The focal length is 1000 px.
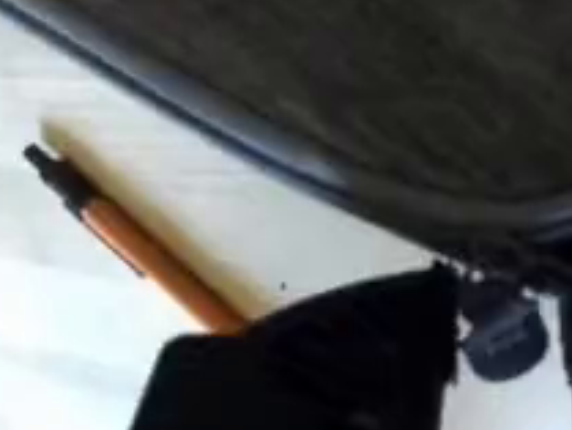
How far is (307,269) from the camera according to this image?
33.4 cm

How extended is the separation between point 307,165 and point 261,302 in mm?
188

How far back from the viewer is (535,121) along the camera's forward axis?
17.2 cm

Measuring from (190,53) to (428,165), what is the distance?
1.81 inches

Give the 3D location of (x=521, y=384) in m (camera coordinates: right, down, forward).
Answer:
(0.069, 0.051, 0.291)

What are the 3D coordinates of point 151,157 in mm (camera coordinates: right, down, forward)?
(-44, -20, 362)

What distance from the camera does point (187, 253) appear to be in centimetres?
37.5

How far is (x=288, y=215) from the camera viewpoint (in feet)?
1.074

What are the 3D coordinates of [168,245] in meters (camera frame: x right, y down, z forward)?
(-0.041, 0.011, 0.380)

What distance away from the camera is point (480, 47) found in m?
0.176

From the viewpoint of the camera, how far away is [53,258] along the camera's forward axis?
439 millimetres

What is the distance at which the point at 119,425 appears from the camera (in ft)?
1.545

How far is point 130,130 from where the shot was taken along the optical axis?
364 millimetres

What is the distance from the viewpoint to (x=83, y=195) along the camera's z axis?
0.387 m

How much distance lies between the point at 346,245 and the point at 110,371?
0.173 metres

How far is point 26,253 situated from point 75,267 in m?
0.033
